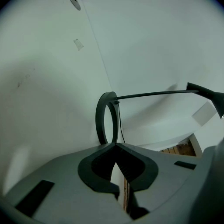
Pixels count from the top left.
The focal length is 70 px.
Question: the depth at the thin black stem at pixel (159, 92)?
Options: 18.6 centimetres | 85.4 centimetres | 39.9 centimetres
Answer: 18.6 centimetres

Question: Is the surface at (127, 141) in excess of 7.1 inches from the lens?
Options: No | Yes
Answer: Yes

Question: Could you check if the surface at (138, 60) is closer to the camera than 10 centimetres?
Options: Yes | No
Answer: No

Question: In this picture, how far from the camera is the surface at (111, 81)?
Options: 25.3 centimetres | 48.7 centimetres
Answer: 25.3 centimetres

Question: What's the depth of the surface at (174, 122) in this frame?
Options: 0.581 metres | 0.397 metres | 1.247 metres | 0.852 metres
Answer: 0.397 metres

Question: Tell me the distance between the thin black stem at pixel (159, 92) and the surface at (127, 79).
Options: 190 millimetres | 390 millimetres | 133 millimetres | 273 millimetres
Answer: 133 millimetres

